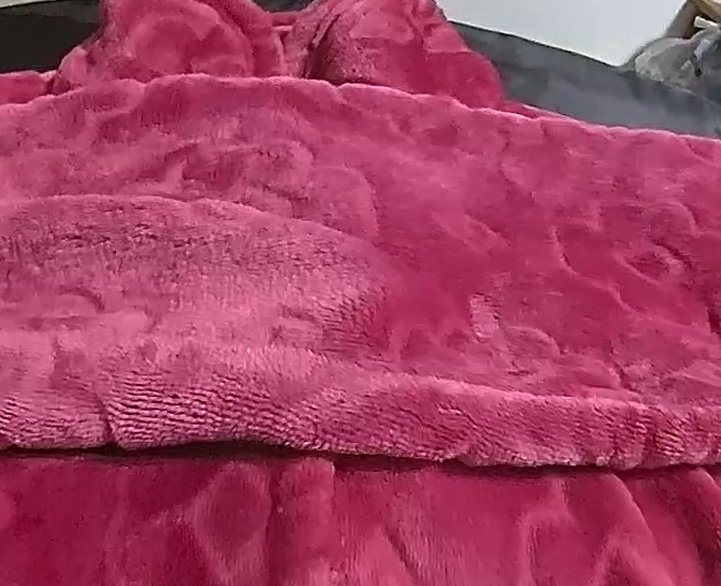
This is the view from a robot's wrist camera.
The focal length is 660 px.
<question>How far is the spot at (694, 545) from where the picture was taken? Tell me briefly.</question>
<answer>Somewhere near 178mm.</answer>
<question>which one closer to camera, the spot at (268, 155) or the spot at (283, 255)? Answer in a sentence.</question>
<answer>The spot at (283, 255) is nearer.</answer>
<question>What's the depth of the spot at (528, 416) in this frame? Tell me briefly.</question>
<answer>Maybe 180mm.</answer>
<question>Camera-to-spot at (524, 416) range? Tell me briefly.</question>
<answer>About 180mm from the camera.</answer>
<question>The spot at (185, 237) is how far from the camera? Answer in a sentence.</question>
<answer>The spot at (185, 237) sits about 199mm away.</answer>
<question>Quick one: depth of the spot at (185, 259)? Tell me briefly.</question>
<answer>198mm, roughly.</answer>
